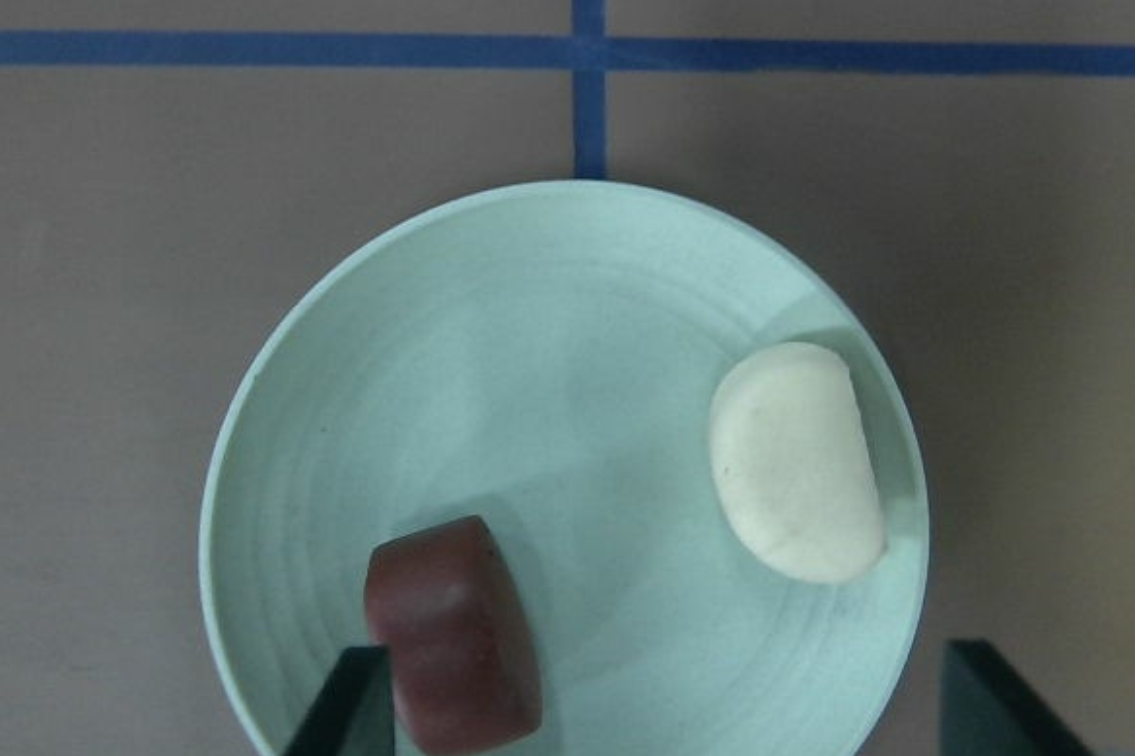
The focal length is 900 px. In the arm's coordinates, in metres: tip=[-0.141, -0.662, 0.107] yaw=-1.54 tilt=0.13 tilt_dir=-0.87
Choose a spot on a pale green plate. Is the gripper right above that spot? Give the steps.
Pale green plate: pixel (549, 399)
Going straight down, the gripper lands at: (596, 523)
Error right in the image ≈ -0.014 m
Error up in the image ≈ 0.037 m
Image right, in the arm's axes = (cos(yaw), sin(yaw)) = (cos(-1.54), sin(-1.54)) = (0.031, -1.000)
Image up, in the arm's axes = (-sin(yaw), cos(yaw)) = (1.000, 0.031)
Move = error right * image right + error up * image up = -0.014 * (0.031, -1.000) + 0.037 * (1.000, 0.031) = (0.037, 0.015) m
Goal = tip + move = (-0.141, -0.662) + (0.037, 0.015) = (-0.104, -0.647) m
Length of the move = sqrt(0.037^2 + 0.015^2) = 0.040 m
Lined up (within 0.02 m)? 0.040 >= 0.02, so no
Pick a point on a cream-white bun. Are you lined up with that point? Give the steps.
Cream-white bun: pixel (799, 461)
Going straight down, the gripper lands at: (596, 523)
Error right in the image ≈ 0.050 m
Error up in the image ≈ 0.023 m
Image right, in the arm's axes = (cos(yaw), sin(yaw)) = (cos(-1.54), sin(-1.54)) = (0.031, -1.000)
Image up, in the arm's axes = (-sin(yaw), cos(yaw)) = (1.000, 0.031)
Move = error right * image right + error up * image up = 0.050 * (0.031, -1.000) + 0.023 * (1.000, 0.031) = (0.025, -0.049) m
Goal = tip + move = (-0.141, -0.662) + (0.025, -0.049) = (-0.116, -0.711) m
Length of the move = sqrt(0.025^2 + (-0.049)^2) = 0.055 m
Lined up (within 0.02 m)? 0.055 >= 0.02, so no
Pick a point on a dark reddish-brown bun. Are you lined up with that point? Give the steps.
Dark reddish-brown bun: pixel (453, 636)
Going straight down, the gripper lands at: (596, 523)
Error right in the image ≈ -0.041 m
Error up in the image ≈ -0.020 m
Image right, in the arm's axes = (cos(yaw), sin(yaw)) = (cos(-1.54), sin(-1.54)) = (0.031, -1.000)
Image up, in the arm's axes = (-sin(yaw), cos(yaw)) = (1.000, 0.031)
Move = error right * image right + error up * image up = -0.041 * (0.031, -1.000) + (-0.020) * (1.000, 0.031) = (-0.021, 0.040) m
Goal = tip + move = (-0.141, -0.662) + (-0.021, 0.040) = (-0.162, -0.622) m
Length of the move = sqrt((-0.021)^2 + 0.040^2) = 0.045 m
Lined up (within 0.02 m)? 0.045 >= 0.02, so no
